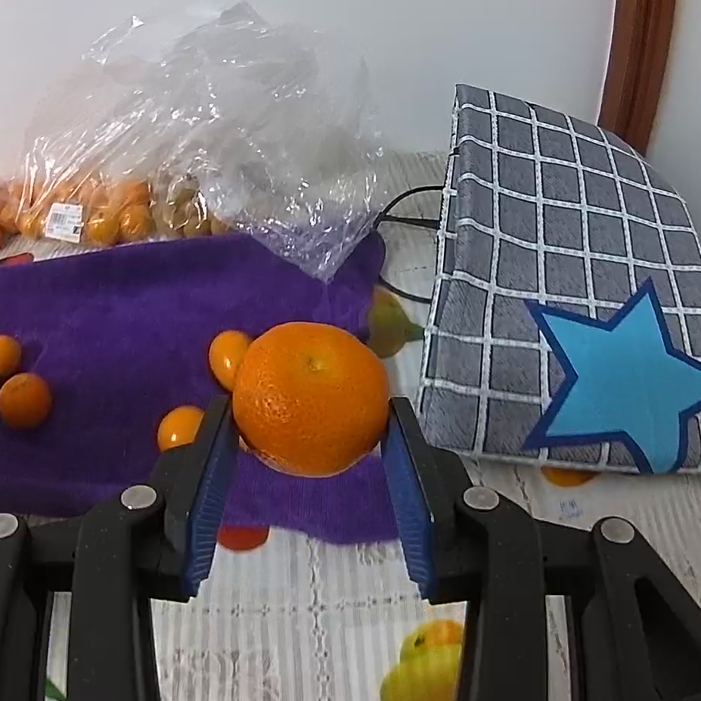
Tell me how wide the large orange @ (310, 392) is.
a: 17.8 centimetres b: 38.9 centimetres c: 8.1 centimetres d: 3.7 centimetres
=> d
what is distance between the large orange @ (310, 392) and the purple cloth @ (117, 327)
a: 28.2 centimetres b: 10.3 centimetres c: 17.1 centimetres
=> a
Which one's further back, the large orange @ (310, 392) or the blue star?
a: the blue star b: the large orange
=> a
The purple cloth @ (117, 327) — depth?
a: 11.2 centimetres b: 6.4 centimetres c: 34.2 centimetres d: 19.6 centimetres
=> c
